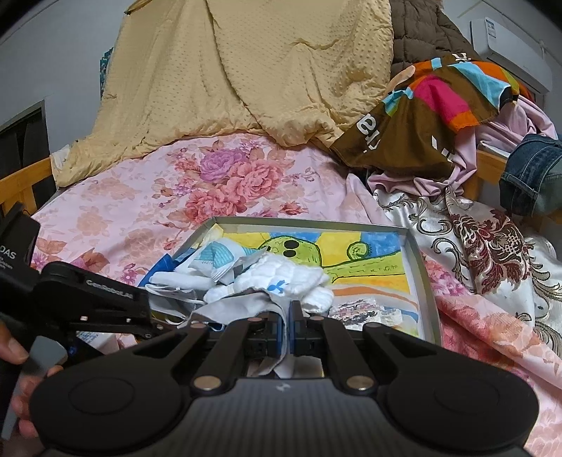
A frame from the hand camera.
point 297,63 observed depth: 81cm.
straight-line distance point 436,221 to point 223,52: 91cm.
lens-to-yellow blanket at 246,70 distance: 77cm.
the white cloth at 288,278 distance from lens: 24cm.
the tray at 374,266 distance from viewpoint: 37cm.
